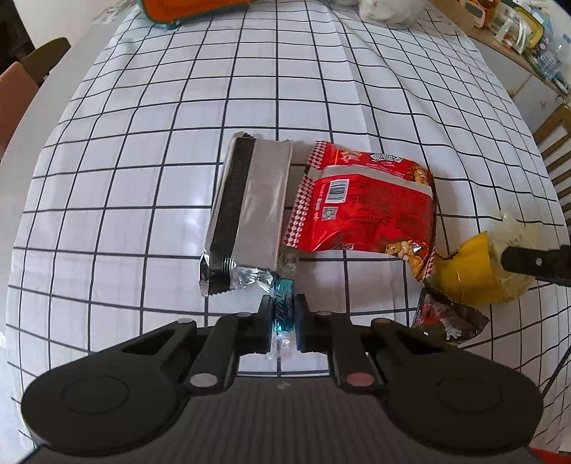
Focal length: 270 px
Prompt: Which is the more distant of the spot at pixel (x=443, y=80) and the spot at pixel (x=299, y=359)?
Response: the spot at pixel (x=443, y=80)

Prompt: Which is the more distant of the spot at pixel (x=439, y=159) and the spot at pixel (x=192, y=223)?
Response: the spot at pixel (x=439, y=159)

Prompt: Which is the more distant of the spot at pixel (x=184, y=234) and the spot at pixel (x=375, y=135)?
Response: the spot at pixel (x=375, y=135)

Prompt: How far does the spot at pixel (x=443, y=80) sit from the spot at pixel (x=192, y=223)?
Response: 36.8 centimeters

